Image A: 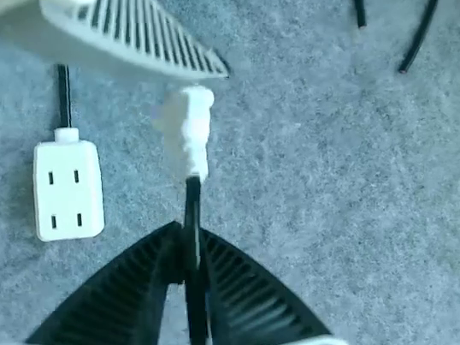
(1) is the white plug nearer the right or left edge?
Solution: Left
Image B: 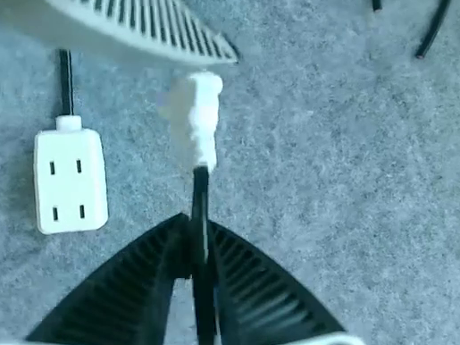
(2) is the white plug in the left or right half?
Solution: Left
